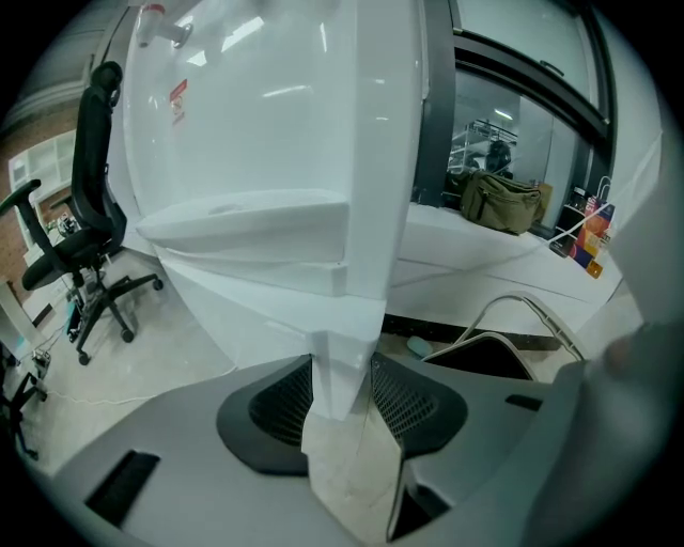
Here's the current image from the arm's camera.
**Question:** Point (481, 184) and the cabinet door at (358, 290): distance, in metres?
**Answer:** 0.500 metres.

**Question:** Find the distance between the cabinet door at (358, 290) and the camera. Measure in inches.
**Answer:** 3.8 inches.

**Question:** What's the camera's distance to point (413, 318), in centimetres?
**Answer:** 46.8 centimetres.

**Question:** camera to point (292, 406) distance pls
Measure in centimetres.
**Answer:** 6.9 centimetres.

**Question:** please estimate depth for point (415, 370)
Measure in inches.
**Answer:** 2.5 inches.

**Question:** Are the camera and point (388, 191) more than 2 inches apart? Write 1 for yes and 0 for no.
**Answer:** 1

